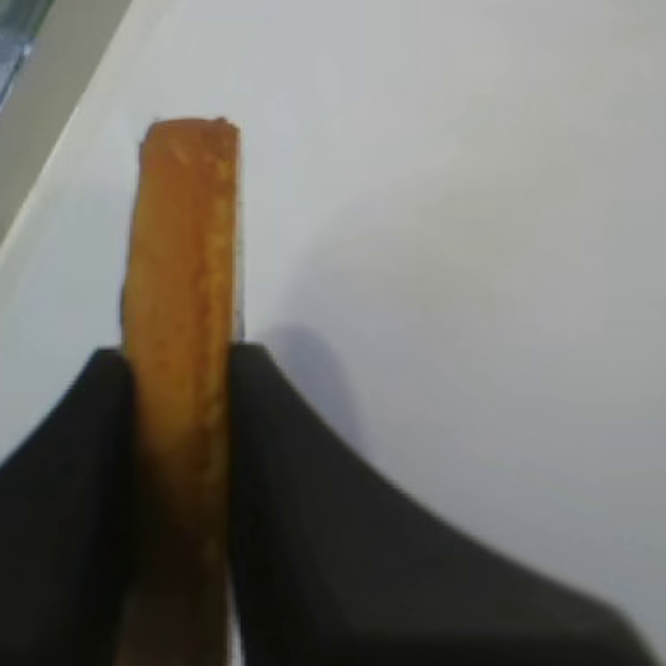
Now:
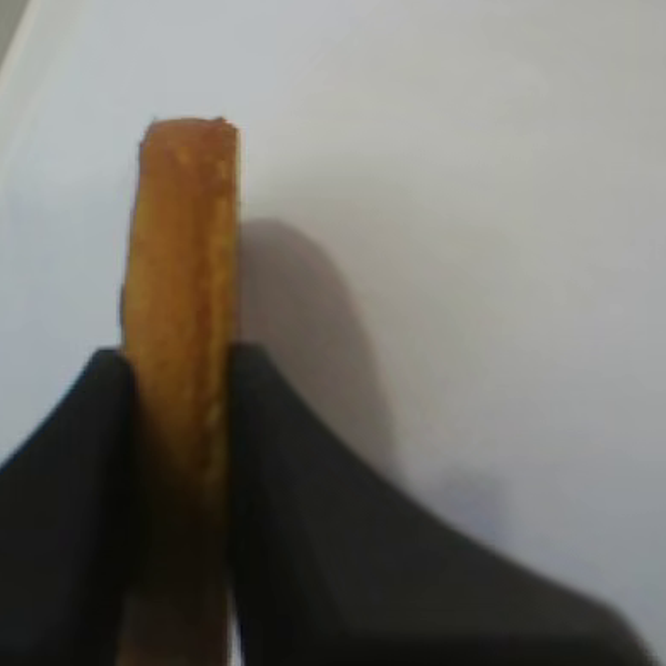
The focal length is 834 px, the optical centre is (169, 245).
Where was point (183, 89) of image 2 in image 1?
[320, 10]
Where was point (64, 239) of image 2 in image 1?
hidden
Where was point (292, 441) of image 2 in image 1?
on the gripper
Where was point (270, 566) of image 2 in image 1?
on the gripper
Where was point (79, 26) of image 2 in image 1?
out of view
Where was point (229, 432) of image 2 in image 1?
on the gripper
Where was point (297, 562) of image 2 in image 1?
on the gripper
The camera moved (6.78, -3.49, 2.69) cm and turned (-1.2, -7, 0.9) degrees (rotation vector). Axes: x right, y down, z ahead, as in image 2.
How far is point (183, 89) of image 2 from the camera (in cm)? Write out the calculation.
In image 1: (320, 10)
Lens distortion: small
With the camera's turn undone = (320, 10) rotated by (1.2, 7, -0.9) degrees = (425, -20)
Disparity in x = 425 - 183 = 242 px
Pixels from centre = 425 - 169 = 256 px
Depth = (focal length * move right - pixels from centre * move ahead) / disparity = (834 * 6.78 - 256 * 2.69) / 242 = (5654.52 - 688.64) / 242 = 4965.88 / 242 = 20.5 cm
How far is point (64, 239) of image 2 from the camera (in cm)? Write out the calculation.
In image 1: hidden, so can't triangulate
Depth: about 22.3 cm
